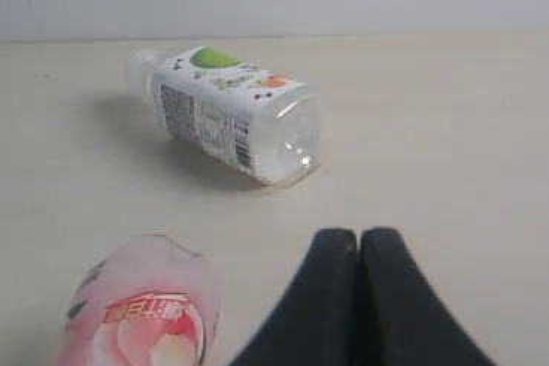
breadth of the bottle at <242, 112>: 0.066 m
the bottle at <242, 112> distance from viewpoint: 0.464 m
